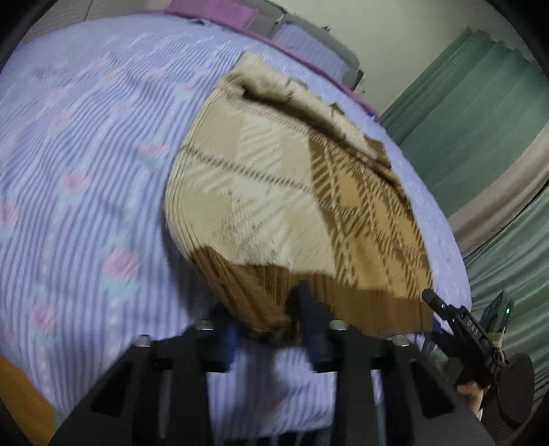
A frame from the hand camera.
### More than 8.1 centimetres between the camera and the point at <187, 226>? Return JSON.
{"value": true}

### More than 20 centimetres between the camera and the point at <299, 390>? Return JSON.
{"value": false}

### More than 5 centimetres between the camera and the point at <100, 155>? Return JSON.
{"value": true}

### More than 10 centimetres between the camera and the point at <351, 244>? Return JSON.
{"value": true}

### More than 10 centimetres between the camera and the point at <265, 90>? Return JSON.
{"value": true}

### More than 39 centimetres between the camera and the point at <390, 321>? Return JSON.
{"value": false}

